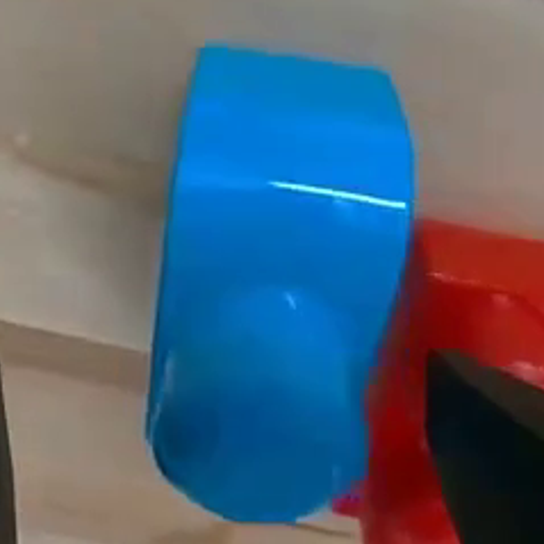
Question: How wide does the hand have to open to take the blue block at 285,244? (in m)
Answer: about 0.031 m

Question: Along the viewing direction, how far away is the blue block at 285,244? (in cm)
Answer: about 9.5 cm

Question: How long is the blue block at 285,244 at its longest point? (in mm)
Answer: about 67 mm

